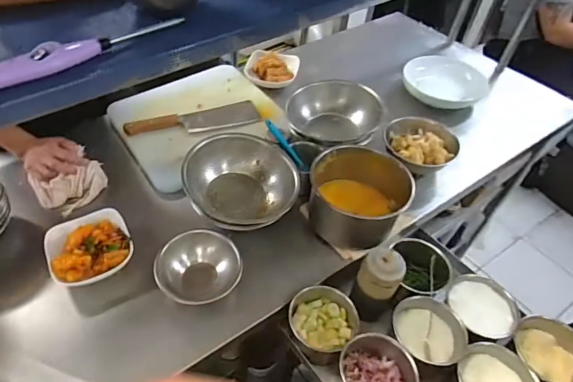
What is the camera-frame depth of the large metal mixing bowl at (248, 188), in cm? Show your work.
Edge pixels: (181, 181), (300, 181)
Physical size parallel to the image plane ≈ 24.3 cm
Size in the image = 300 - 181 = 119 px
Focal length ≈ 410 px
Depth = focal length × physical size / size in the image = 410 × 24.3 / 119 = 83.7 cm
